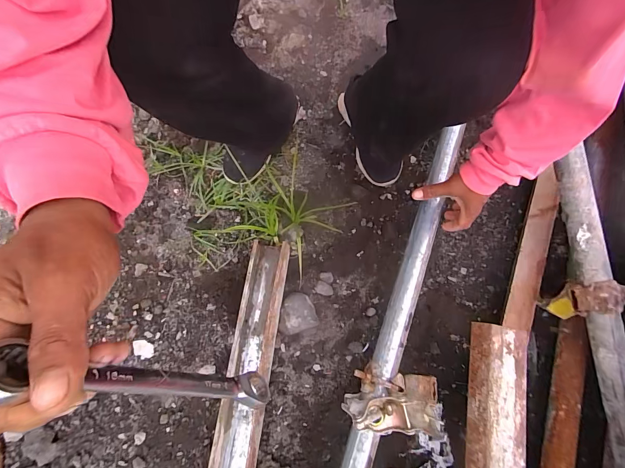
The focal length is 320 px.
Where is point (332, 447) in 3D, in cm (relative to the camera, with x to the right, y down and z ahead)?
(4.1, 43.5, 64.3)

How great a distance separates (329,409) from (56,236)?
609 millimetres

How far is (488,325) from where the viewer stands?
0.509m

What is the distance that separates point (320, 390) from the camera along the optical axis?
2.170 feet

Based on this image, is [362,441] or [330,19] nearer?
[362,441]

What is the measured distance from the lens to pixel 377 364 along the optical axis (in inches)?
21.28

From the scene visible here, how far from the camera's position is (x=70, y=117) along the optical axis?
22.6cm

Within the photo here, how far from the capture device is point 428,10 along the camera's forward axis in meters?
0.350

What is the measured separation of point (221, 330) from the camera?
70.6 cm

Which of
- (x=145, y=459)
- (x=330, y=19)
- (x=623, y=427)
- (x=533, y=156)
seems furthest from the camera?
(x=330, y=19)

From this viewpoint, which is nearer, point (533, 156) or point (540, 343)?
point (533, 156)

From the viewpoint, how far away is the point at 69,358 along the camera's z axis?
0.157 metres

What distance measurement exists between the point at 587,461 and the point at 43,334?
86.7 cm

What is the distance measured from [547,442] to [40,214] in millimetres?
788

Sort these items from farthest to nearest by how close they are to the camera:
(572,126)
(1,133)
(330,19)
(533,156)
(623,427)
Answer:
(330,19)
(623,427)
(533,156)
(572,126)
(1,133)

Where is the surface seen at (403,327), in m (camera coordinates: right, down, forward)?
(0.159, 0.164, 0.554)

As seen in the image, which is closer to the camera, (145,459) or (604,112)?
(604,112)

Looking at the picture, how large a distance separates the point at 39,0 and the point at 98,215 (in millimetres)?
148

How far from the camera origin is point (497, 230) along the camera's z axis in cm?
73.1

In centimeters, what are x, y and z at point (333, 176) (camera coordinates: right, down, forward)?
(5.2, -14.2, 80.0)

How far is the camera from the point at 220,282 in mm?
736

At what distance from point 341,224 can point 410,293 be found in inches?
9.81

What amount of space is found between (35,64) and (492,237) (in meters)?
0.794
